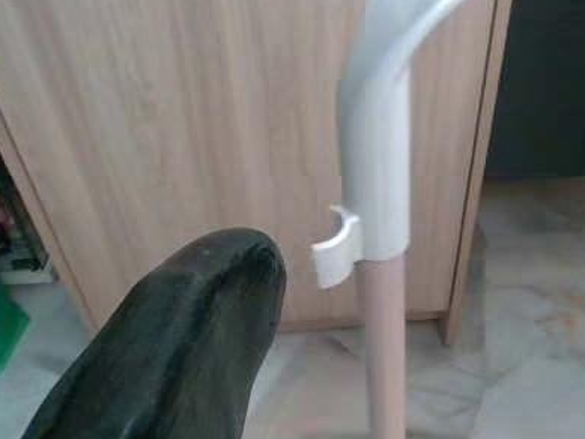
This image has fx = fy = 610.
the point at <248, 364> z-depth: 8.5 centimetres.
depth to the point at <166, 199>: 81.0 centimetres.
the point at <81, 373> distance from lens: 6.5 centimetres.
